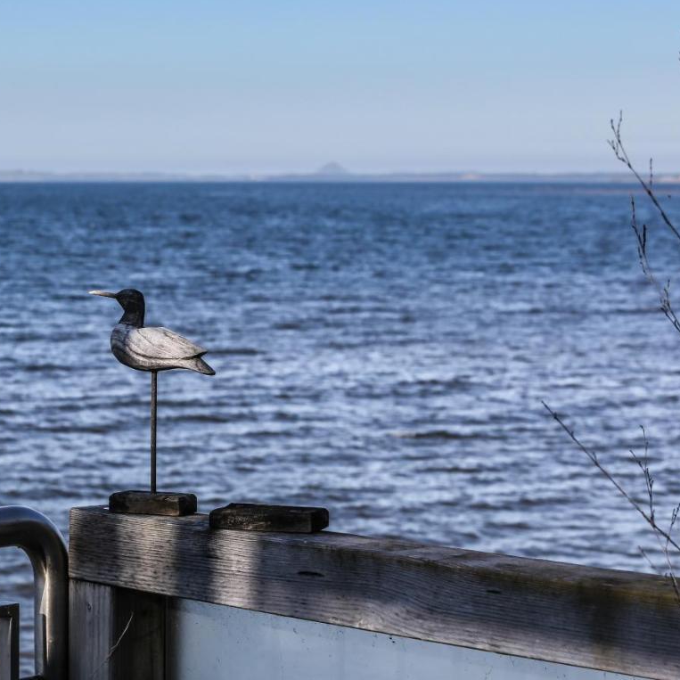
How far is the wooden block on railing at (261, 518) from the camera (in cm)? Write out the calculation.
Edge pixels: (209, 514), (329, 521)
Physical span: about 25.3 cm
Span in the image = sqrt((329 - 209)^2 + (521 - 514)^2) = 120 px
Focal length: about 1290 px
Depth = focal length * physical span / span in the image = 1290 * 25.3 / 120 = 272.0 cm
